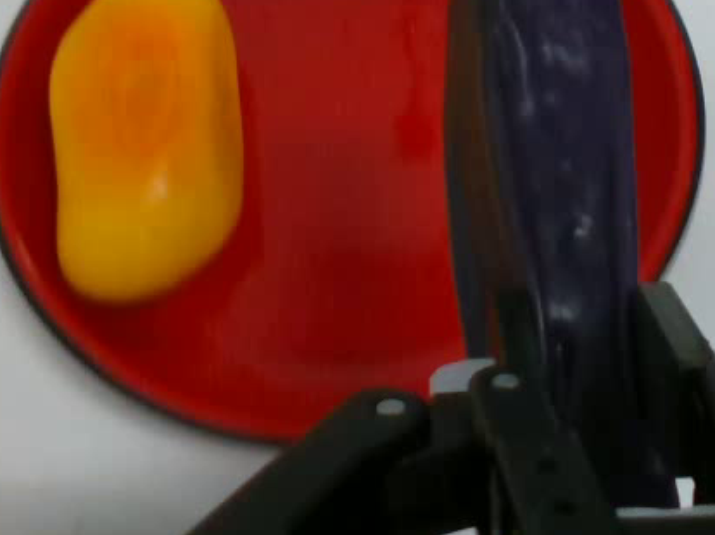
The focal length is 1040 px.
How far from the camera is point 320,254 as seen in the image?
37.6 centimetres

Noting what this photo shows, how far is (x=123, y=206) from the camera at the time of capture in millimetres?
335

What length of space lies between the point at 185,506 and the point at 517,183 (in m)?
0.20

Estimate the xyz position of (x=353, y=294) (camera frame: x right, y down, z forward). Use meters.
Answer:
(-0.002, 0.009, 0.369)

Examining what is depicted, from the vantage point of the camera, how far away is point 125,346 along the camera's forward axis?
0.35 m

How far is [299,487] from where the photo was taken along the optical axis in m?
0.13

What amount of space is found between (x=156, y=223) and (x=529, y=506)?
0.795ft

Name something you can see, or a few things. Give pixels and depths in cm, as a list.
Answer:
- red plate [348, 280]: 37.1 cm
- yellow-orange mango [144, 132]: 34.3 cm
- dark purple eggplant [546, 138]: 19.4 cm

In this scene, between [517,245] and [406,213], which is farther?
[406,213]

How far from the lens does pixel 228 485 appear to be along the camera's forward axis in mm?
351

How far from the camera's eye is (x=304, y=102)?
0.40 metres

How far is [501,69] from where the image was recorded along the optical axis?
0.652 ft

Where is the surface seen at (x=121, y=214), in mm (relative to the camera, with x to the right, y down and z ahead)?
(-74, -17, 335)

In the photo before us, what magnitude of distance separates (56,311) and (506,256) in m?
0.19

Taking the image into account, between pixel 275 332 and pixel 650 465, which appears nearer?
pixel 650 465

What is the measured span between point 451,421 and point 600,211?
0.06m

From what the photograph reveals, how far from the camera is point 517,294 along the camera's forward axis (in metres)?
0.19
